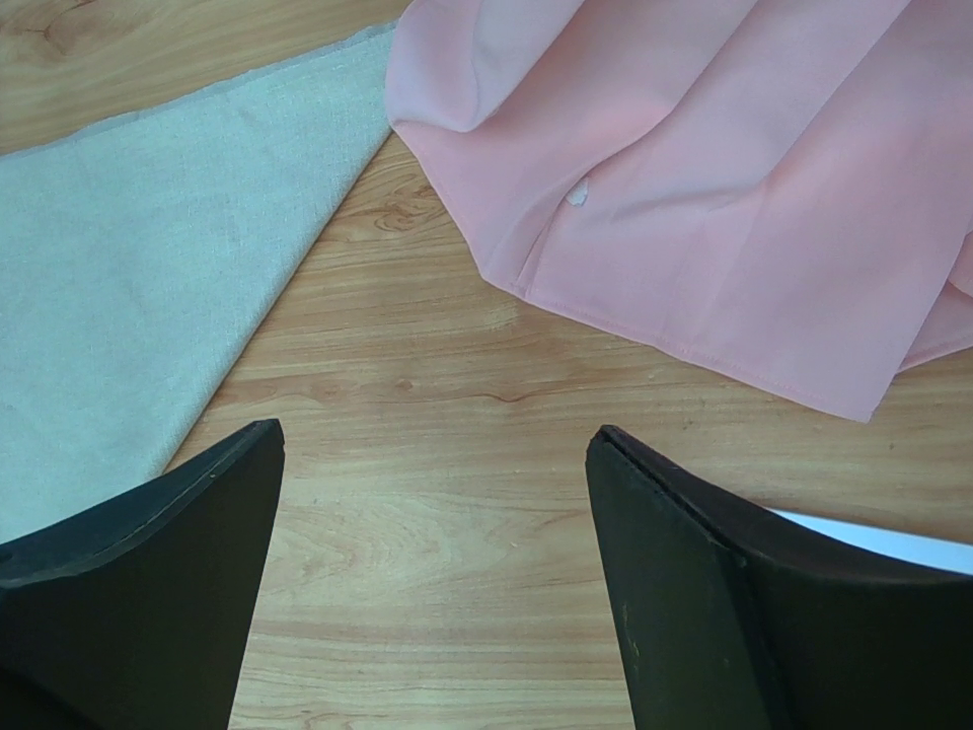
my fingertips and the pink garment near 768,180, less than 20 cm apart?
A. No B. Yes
A
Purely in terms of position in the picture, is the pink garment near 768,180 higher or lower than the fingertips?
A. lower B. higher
B
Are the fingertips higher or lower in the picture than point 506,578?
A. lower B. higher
B
